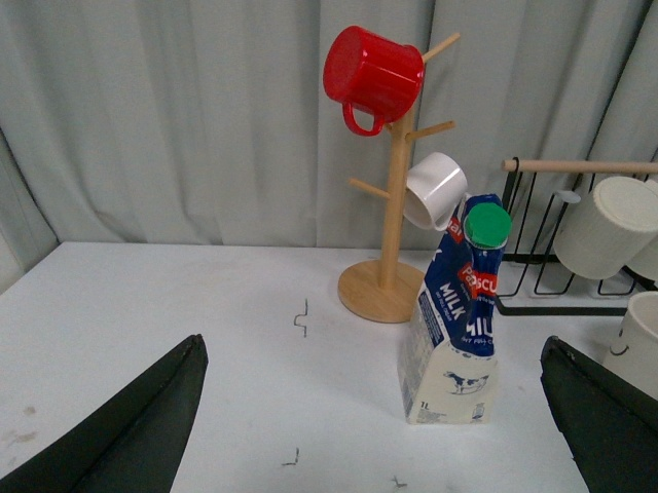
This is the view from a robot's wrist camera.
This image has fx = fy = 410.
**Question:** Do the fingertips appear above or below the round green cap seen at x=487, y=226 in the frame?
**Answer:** below

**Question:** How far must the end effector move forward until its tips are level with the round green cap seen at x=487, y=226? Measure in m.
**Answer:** approx. 0.174 m

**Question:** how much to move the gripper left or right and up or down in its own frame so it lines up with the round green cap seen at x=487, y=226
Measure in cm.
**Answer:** right: 10.0 cm, then down: 5.5 cm

